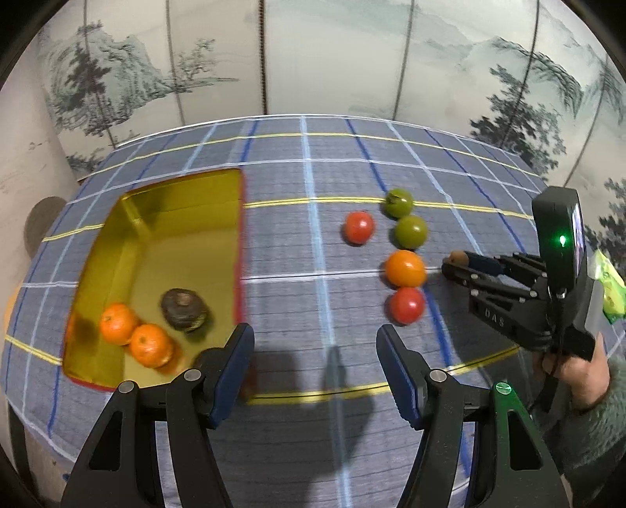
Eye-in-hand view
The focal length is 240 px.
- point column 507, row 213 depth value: 31.4 cm
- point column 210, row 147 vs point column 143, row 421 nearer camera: Point column 143, row 421
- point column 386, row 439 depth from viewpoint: 14.0 cm
